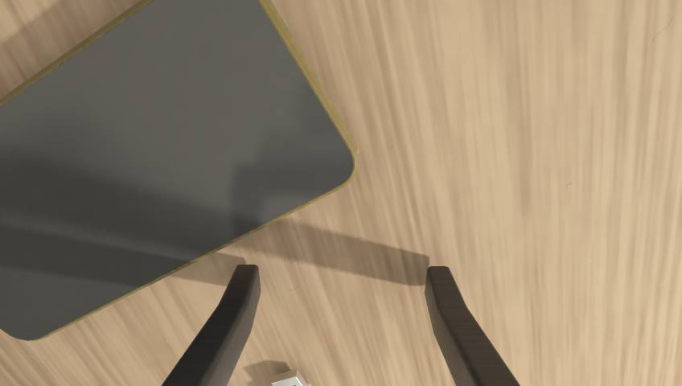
> How far must I translate sideways so my jaws align with the phone at (x=156, y=154) in inches? No need to be exact.
About 2 inches left, I think.
> Would you need to slide right to line up with the point at (x=642, y=211)? Answer yes or no.
yes
> In which direction and by how much should the end effector translate sideways to align with the point at (x=631, y=377) in inches? No need to be exact.
Should be 5 inches right.
> Which way should the end effector shift to line up with the point at (x=644, y=197), left or right?
Right for the point at (x=644, y=197).
> The phone at (x=156, y=154) — depth in inches? No need to be exact.
6 inches or so.
> From this vantage point, how far off is the point at (x=644, y=197) in inches? No need to be exact.
Maybe 6 inches.
